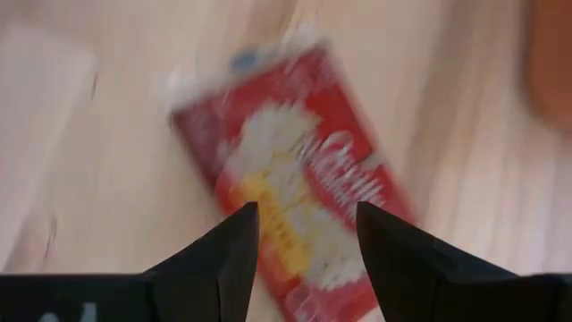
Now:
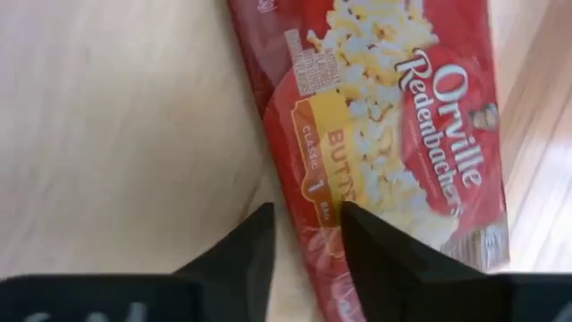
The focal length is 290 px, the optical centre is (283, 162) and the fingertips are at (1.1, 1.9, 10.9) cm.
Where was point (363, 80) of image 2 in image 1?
[272, 161]
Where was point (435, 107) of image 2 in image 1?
[330, 166]
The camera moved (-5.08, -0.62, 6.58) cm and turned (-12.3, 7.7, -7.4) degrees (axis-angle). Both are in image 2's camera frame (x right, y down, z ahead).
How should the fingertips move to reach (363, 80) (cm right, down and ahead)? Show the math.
Same point in image 1: (272, 161)
Lens distortion: small
Without the rotation = (272, 161) rotated by (12.3, -7.7, 7.4) degrees = (236, 93)
Parallax in x = 236 - 363 = -127 px
Pixels from centre = 236 - 283 = -47 px
Depth = (focal length * move right - pixels from centre * move ahead) / parallax = (290 * (-5.08) - (-47) * 6.58) / (-127) = (-1473.2 - (-309.26)) / (-127) = -1163.94 / (-127) = 9.2 cm
Right of the camera = (x - centre x) * depth / focal length = (363 - 283) * 9.2 / 290 = 2.5 cm
Down from the camera = (y - centre y) * depth / focal length = (80 - 162) * 9.2 / 290 = -2.6 cm
From the fingertips = (right, down, depth) - fingertips = (2.5, -2.6, 9.2) - (1.1, 1.9, 10.9) = (1.4, -4.5, -1.7) cm
Would closing now pinch that exact spot? no
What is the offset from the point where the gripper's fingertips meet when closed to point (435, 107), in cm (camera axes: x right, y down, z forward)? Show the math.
Same point in image 1: (330, 166)
Lens distortion: small
Without the rotation = (330, 166) rotated by (12.3, -7.7, 7.4) degrees = (294, 107)
Parallax in x = 294 - 435 = -141 px
Pixels from centre = 294 - 283 = 11 px
Depth = (focal length * move right - pixels from centre * move ahead) / parallax = (290 * (-5.08) - 11 * 6.58) / (-141) = (-1473.2 - 72.38) / (-141) = -1545.58 / (-141) = 11.0 cm
Right of the camera = (x - centre x) * depth / focal length = (435 - 283) * 11.0 / 290 = 5.8 cm
Down from the camera = (y - centre y) * depth / focal length = (107 - 162) * 11.0 / 290 = -2.1 cm
From the fingertips = (right, down, depth) - fingertips = (5.8, -2.1, 11.0) - (1.1, 1.9, 10.9) = (4.7, -4.0, 0.1) cm
Would closing now pinch that exact spot? no
